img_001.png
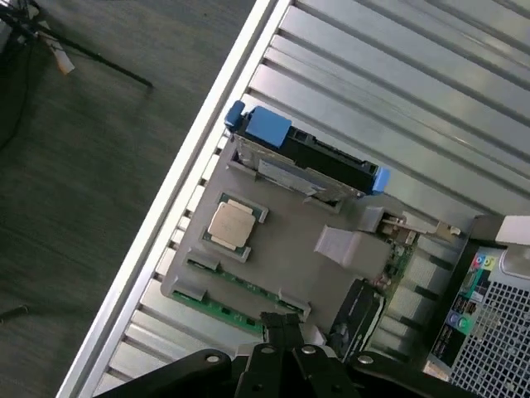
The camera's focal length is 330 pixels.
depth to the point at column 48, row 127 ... 47.7 inches
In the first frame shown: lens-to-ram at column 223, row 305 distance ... 14.3 inches
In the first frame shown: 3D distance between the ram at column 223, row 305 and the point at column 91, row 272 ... 40.1 inches
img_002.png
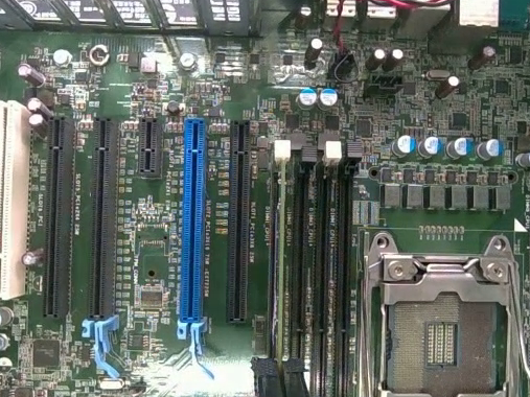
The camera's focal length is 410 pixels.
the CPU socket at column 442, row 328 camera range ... 7.5 inches
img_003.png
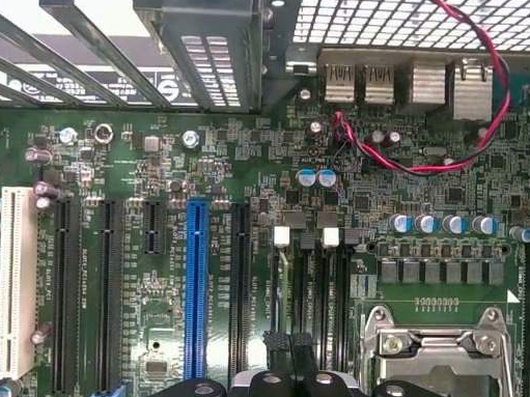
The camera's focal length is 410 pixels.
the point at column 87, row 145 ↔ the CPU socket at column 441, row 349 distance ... 7.7 inches
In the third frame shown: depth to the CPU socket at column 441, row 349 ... 7.6 inches
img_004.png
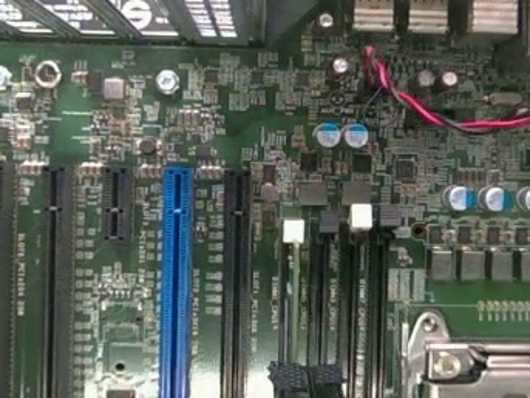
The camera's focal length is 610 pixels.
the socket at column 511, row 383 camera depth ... 8.3 inches
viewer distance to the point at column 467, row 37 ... 7.6 inches
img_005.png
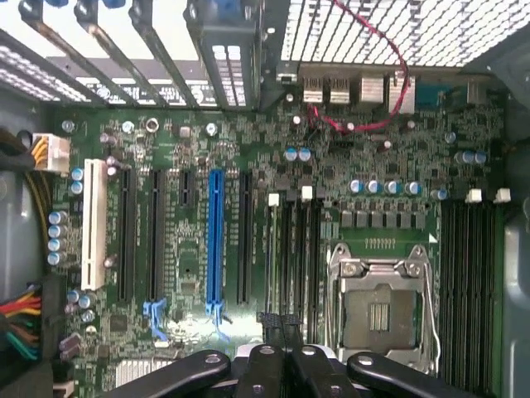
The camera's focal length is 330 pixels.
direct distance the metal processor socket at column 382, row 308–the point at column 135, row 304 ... 6.9 inches
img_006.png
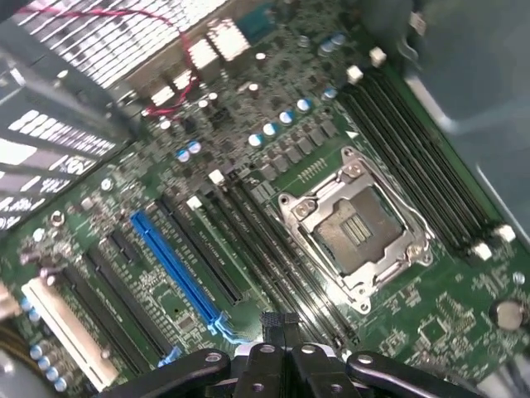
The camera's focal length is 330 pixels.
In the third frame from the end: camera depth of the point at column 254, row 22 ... 7.0 inches
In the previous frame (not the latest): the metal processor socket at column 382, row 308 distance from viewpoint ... 9.0 inches
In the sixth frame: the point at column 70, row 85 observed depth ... 6.5 inches
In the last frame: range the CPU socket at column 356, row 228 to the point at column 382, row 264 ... 1.2 inches
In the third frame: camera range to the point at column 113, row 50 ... 4.7 inches
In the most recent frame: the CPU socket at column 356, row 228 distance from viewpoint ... 9.1 inches
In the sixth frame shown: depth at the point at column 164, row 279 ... 9.0 inches
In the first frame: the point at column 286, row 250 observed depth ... 14.5 inches
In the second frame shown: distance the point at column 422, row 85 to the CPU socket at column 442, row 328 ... 4.5 inches
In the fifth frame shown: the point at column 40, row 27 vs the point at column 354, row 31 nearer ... the point at column 40, row 27
